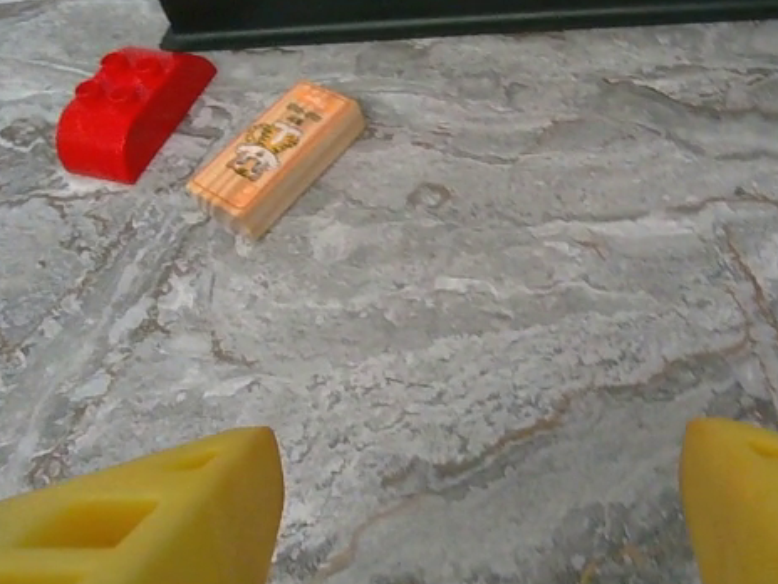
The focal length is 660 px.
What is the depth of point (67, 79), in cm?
28.6
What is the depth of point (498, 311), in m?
0.20
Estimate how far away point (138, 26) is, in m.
0.30
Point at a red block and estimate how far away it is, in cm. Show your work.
Position in the image: (123, 114)
Edges: (77, 173), (167, 52)
Size in pixels = sqrt((167 - 77)^2 + (173 - 52)^2) = 151 px
Real size ≈ 5.8 cm
Distance from the camera = focal length * real size / size in pixels = 660 * 5.8 / 151 = 25.4 cm
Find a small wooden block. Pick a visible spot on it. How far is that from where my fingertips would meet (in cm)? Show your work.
Where the fingertips would meet: at (480, 455), depth ≈ 9.3 cm
Small wooden block: at (297, 138), depth ≈ 22.8 cm
Ahead = object depth - fingertip depth = 22.8 - 9.3 = 13.5 cm
Right of the fingertips ≈ -6.2 cm
Down from the fingertips ≈ -5.9 cm
Distance = sqrt(ahead^2 + right^2 + down^2) = sqrt(13.5^2 + (-6.2)^2 + (-5.9)^2) = 16.0 cm
